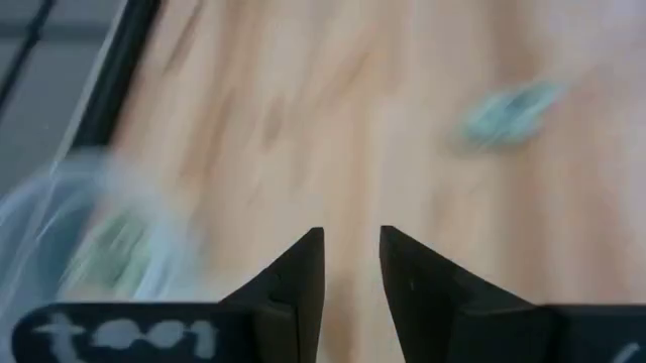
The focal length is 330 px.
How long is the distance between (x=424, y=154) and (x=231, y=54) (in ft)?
0.656

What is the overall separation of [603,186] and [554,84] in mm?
87

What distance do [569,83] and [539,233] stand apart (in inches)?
5.01

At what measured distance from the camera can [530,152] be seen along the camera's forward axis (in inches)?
9.46

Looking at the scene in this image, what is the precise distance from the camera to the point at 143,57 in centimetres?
31.9

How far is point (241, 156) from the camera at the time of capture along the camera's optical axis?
0.883 ft

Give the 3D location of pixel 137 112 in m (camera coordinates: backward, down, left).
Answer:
(-0.297, -0.067, 0.172)

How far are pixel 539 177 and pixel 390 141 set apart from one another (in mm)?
110

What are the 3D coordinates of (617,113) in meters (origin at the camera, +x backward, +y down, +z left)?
(-0.242, -0.054, -0.218)

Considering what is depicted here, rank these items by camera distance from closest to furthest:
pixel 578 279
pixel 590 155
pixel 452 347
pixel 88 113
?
pixel 452 347, pixel 578 279, pixel 590 155, pixel 88 113

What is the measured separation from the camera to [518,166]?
23.8 centimetres

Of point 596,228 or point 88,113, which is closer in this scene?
point 596,228

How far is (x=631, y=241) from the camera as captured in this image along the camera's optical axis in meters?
0.213

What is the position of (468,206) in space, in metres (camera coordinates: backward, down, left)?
(-0.234, 0.015, -0.103)

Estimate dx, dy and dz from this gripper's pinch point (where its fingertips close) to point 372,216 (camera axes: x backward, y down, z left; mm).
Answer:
(-130, 4, -25)

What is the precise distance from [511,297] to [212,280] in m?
0.218

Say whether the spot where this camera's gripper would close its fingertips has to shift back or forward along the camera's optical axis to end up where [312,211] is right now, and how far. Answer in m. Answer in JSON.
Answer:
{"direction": "forward", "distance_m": 0.137}

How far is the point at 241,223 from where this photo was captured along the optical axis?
0.820 ft

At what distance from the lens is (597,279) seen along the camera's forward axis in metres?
0.208

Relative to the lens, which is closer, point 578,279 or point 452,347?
point 452,347

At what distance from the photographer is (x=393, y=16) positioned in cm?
29.8

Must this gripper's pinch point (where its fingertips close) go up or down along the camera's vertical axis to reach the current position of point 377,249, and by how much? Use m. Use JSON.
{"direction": "down", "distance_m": 0.027}

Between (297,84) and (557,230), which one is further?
(297,84)

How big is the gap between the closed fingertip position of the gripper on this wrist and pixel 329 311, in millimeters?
131

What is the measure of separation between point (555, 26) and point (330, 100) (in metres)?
0.200

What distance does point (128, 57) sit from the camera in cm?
31.4

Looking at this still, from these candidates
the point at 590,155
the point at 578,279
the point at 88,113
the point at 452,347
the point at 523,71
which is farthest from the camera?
the point at 88,113
